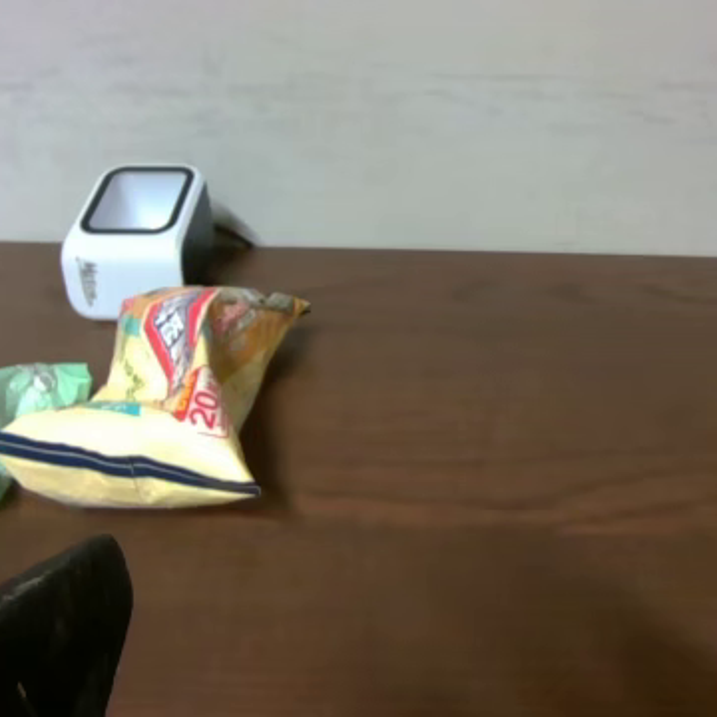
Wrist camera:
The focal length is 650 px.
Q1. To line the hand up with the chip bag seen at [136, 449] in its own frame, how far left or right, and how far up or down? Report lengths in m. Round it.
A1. Left: 0.14 metres, then down: 0.09 metres

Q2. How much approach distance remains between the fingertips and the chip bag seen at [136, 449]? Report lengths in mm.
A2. 172 millimetres

